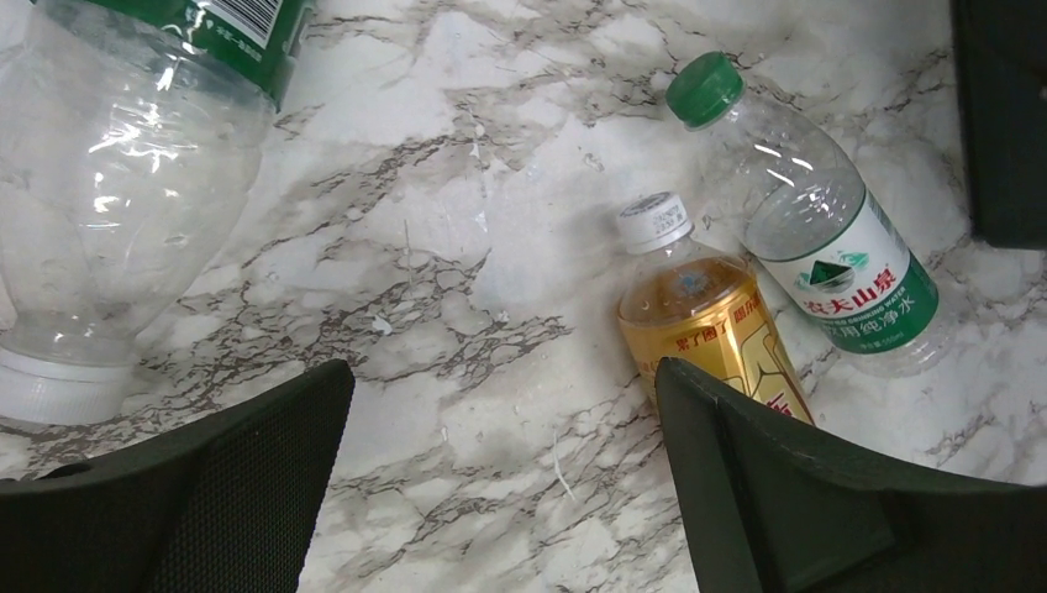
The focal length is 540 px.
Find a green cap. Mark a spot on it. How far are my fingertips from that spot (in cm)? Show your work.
Where the fingertips would meet: pixel (502, 370), depth ≈ 14.9 cm
Green cap: pixel (706, 87), depth ≈ 23.6 cm
Ahead = object depth - fingertip depth = 23.6 - 14.9 = 8.7 cm
Right of the fingertips ≈ 8.6 cm
Down from the fingertips ≈ -11.4 cm
Straight-line distance = sqrt(ahead^2 + right^2 + down^2) = sqrt(8.7^2 + 8.6^2 + (-11.4)^2) = 16.7 cm
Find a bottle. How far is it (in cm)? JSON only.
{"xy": [819, 235], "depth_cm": 26.2}
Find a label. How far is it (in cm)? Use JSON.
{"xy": [859, 284], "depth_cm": 27.2}
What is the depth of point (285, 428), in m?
0.107
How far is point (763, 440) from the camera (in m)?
0.088
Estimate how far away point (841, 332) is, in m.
0.295
